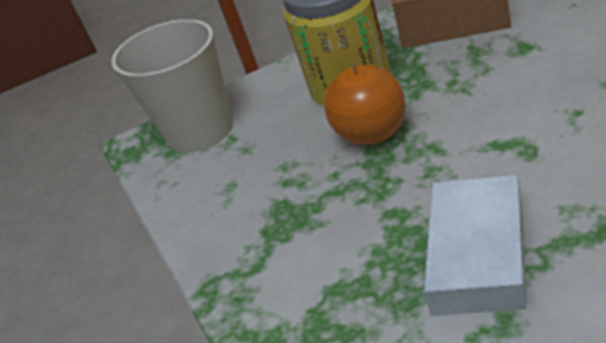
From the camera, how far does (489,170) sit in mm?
645

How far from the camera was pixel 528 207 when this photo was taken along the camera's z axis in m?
0.601

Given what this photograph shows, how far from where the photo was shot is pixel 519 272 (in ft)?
1.708

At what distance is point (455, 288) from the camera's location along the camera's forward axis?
20.75 inches

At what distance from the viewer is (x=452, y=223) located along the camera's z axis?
1.881ft

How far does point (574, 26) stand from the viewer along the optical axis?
30.35 inches
